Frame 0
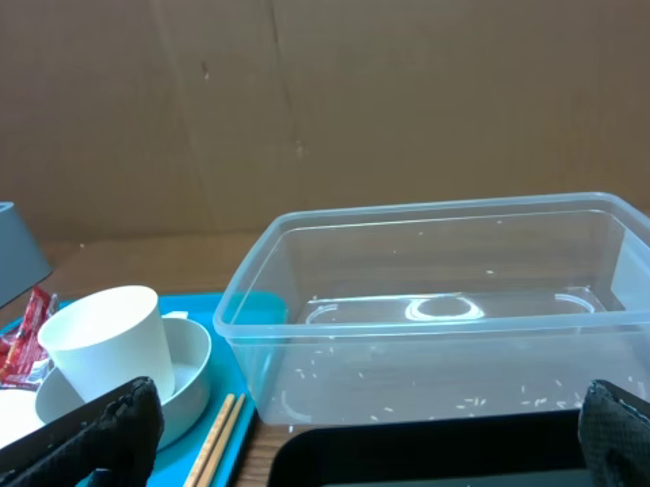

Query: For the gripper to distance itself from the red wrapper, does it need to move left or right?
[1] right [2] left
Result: 1
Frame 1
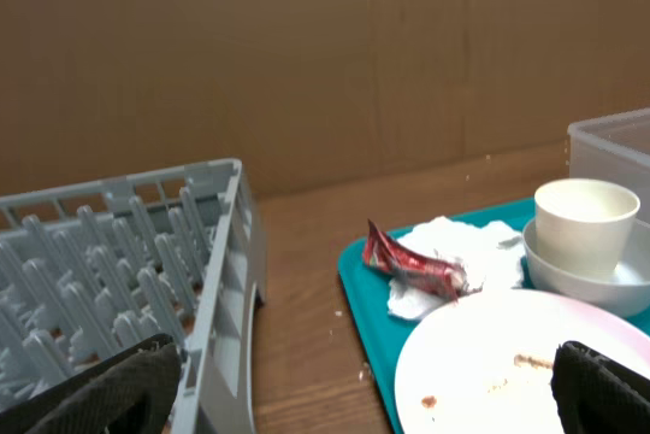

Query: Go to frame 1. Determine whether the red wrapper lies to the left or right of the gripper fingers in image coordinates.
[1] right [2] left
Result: 1
